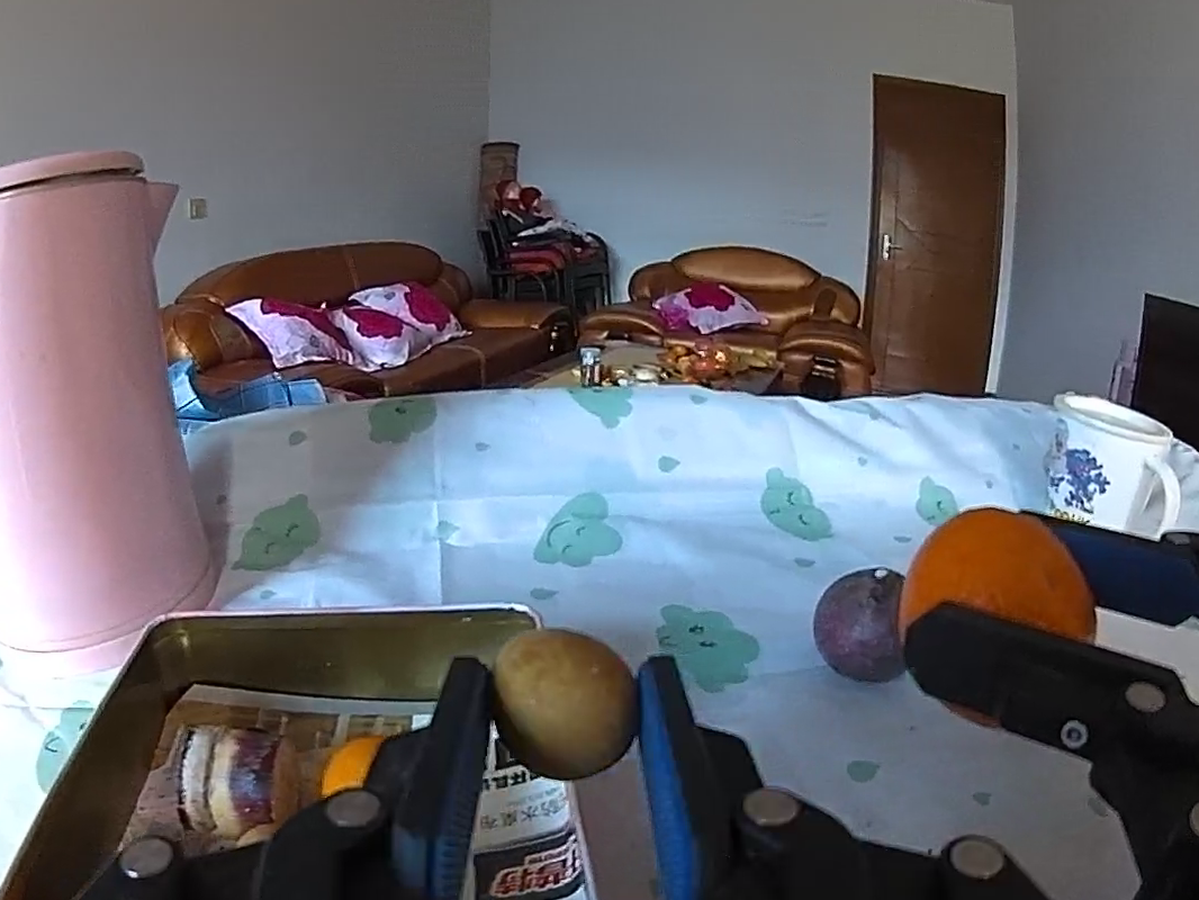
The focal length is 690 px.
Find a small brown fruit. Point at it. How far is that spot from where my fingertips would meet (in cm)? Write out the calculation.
Where the fingertips would meet: pixel (561, 683), depth ≈ 13.1 cm
Small brown fruit: pixel (566, 703), depth ≈ 10.9 cm
Forward = object depth - fingertip depth = 10.9 - 13.1 = -2.2 cm
Right of the fingertips ≈ 0.1 cm
Down from the fingertips ≈ -0.2 cm
Straight-line distance = sqrt(forward^2 + right^2 + down^2) = sqrt((-2.2)^2 + 0.1^2 + (-0.2)^2) = 2.2 cm
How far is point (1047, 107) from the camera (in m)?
2.61
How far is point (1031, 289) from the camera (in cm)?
316.7
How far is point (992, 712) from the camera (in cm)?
10.1
